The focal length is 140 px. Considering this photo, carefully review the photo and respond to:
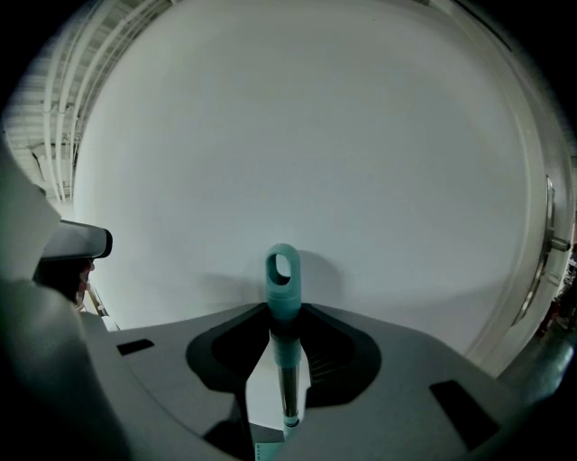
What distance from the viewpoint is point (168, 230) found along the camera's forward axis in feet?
0.38

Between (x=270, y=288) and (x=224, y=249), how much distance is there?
4.7 centimetres

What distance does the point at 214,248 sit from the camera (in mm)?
105

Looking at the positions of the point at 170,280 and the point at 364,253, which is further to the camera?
the point at 170,280

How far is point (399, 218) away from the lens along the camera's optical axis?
0.243ft

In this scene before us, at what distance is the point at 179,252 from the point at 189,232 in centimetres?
3.0

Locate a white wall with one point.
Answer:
[297,127]

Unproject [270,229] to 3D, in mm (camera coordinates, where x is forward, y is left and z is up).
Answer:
(92, 12, 2)

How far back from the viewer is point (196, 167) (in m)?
0.10

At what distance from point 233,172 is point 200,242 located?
0.218 feet

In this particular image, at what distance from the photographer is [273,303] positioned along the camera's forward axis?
93mm

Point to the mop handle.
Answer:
[287, 383]

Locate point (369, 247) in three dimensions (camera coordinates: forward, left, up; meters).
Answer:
(0.081, -0.053, -0.010)

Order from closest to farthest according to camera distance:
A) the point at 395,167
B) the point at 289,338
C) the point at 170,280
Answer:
the point at 395,167, the point at 289,338, the point at 170,280

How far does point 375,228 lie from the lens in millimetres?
79

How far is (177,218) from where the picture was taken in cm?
10.9

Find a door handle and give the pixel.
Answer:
(552, 246)

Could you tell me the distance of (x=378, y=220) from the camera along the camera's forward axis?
0.08 metres

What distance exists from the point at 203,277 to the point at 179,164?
0.358 ft

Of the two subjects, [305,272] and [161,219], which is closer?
[305,272]
